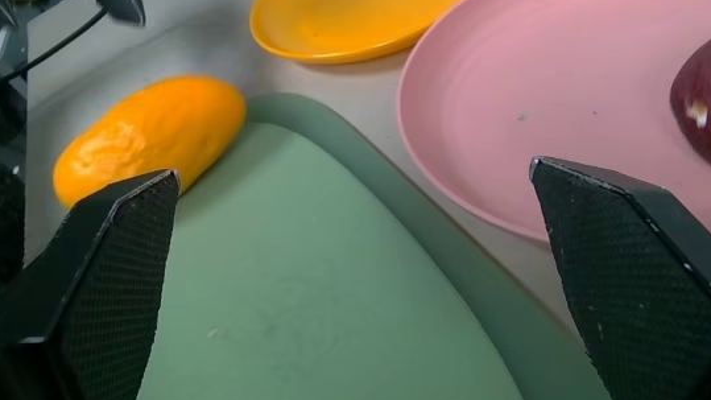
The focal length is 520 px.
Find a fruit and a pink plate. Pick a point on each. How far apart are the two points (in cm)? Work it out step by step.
Fruit: at (178, 123), depth ≈ 27.2 cm
Pink plate: at (557, 61), depth ≈ 25.0 cm
Offset in the image plane ≈ 19.0 cm
Depth offset = 27.2 - 25.0 = 2.2 cm
Total distance = √(offset in the image plane² + depth offset²) = √(19.0² + 2.2²) = 19.1 cm
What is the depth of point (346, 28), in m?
0.353
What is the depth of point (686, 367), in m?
0.062
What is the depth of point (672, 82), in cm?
21.7
